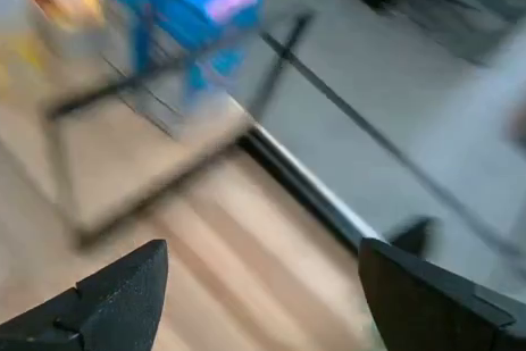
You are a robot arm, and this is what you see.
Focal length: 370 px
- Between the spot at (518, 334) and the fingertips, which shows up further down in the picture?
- The spot at (518, 334).
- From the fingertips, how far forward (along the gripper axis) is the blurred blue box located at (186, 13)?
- Approx. 16.4 cm.
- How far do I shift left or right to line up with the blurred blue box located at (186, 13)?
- Left 4.2 cm.
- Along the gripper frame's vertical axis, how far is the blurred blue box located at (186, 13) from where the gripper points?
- Up 7.8 cm.
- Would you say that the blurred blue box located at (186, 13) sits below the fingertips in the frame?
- No.
